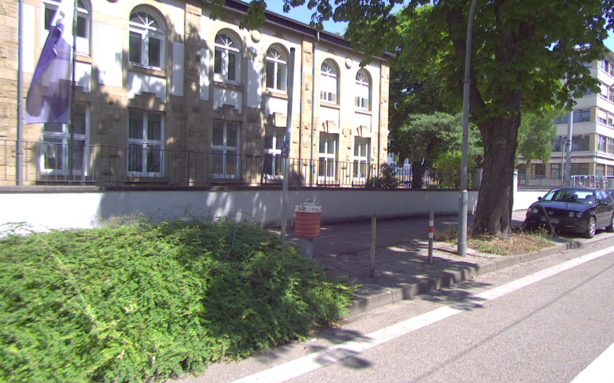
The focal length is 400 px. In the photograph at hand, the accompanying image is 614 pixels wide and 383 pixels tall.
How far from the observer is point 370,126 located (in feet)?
69.4

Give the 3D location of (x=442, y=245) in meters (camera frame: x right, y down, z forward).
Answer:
(2.80, 1.08, 8.20)

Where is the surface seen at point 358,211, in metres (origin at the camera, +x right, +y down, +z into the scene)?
(1.55, 0.57, 11.94)

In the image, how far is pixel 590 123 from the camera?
188 ft

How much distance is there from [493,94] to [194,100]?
10.3 meters

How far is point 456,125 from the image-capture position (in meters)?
25.4

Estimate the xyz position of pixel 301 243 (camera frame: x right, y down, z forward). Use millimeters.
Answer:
(-108, 1027, 8084)

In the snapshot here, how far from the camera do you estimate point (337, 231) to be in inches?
382

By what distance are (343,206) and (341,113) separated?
920 centimetres

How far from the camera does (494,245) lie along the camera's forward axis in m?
8.22

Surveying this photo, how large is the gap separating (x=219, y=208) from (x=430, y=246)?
15.3 feet

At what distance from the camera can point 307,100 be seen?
1817 centimetres

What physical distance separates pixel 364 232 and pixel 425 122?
17.3 meters

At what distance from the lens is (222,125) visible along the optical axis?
53.0 ft

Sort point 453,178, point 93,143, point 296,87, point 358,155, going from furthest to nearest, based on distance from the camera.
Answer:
point 358,155 > point 453,178 > point 93,143 > point 296,87

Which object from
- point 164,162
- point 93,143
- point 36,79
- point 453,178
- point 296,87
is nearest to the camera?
point 296,87

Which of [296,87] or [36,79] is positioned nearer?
[296,87]

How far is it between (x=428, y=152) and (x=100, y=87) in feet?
73.6

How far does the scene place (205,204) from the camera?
28.9 feet

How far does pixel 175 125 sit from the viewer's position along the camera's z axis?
1447 centimetres

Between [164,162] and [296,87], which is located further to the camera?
[164,162]

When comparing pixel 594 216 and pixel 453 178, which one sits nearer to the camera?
pixel 594 216

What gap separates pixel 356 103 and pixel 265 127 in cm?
596
